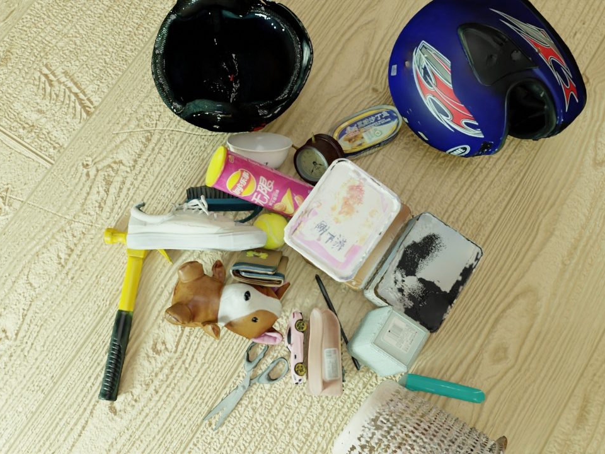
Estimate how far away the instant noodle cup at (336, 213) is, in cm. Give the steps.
Edges: (373, 177), (312, 263)
Physical size across the view ≈ 17.5 cm
Size in the image = sqrt((373 - 312)^2 + (263 - 177)^2) = 105 px
Focal length ≈ 580 px
Distance from the camera = focal length * physical size / size in the image = 580 * 17.5 / 105 = 96.7 cm
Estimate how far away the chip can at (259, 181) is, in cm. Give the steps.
Edges: (209, 162), (302, 203)
Physical size across the view ≈ 17.4 cm
Size in the image = sqrt((302 - 209)^2 + (203 - 162)^2) = 102 px
Distance from the camera = focal length * physical size / size in the image = 580 * 17.4 / 102 = 98.9 cm
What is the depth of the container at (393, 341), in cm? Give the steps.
Edges: (359, 324), (415, 359)
Physical size across the view ≈ 10.9 cm
Size in the image = sqrt((415 - 359)^2 + (359 - 324)^2) = 66 px
Distance from the camera = focal length * physical size / size in the image = 580 * 10.9 / 66 = 95.8 cm
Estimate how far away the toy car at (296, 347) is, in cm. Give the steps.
Edges: (297, 310), (294, 383)
Physical size across the view ≈ 12.4 cm
Size in the image = sqrt((297 - 294)^2 + (383 - 310)^2) = 73 px
Distance from the camera = focal length * physical size / size in the image = 580 * 12.4 / 73 = 98.5 cm
